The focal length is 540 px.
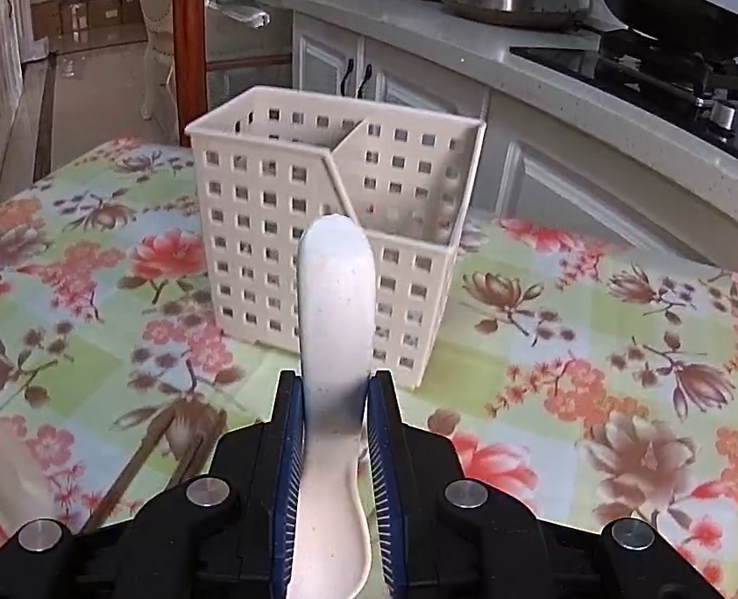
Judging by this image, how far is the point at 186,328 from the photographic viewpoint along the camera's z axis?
35.9 cm

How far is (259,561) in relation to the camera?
2.75 inches

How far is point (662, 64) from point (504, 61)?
26.7 centimetres

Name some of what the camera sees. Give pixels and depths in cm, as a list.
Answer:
- white slotted utensil caddy (264,208): 28.2 cm
- floral tablecloth (634,381): 34.9 cm

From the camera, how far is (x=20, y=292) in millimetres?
369

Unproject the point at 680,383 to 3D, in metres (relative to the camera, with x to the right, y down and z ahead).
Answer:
(0.229, 0.065, 0.348)

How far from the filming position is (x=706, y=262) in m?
0.51

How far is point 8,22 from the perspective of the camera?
2.38 metres

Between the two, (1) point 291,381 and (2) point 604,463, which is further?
(2) point 604,463

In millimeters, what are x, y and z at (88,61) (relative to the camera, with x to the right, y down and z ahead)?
(-2242, -1888, 3615)

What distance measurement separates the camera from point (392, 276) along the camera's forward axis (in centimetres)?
28.2

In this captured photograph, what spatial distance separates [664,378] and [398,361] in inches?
8.02

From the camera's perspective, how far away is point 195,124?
0.878 ft

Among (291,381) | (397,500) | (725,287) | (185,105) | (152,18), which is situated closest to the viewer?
(397,500)

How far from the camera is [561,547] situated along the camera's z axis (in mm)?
76

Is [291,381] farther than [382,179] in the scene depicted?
No

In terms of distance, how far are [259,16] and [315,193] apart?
138.1cm

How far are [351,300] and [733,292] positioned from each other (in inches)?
19.29
